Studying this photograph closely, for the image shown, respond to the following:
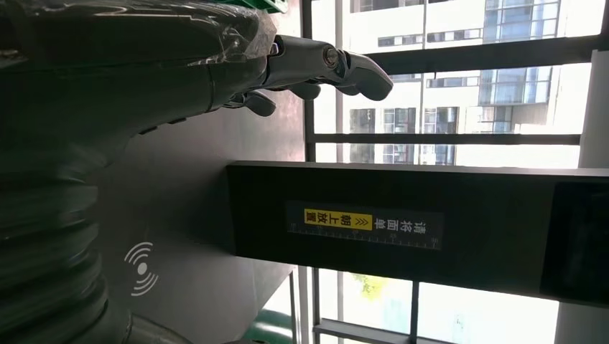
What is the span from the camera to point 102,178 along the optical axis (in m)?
0.262
